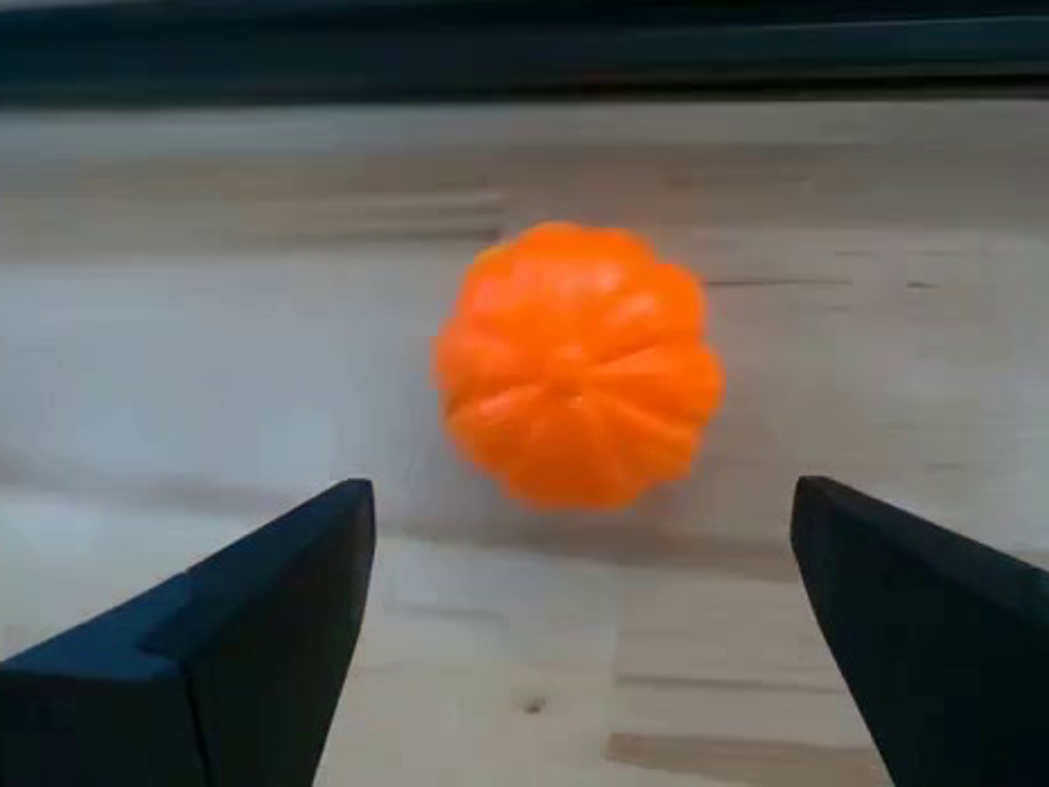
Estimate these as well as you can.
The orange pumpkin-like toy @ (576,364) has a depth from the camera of 0.118 m.
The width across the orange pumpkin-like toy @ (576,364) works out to 0.050 m.
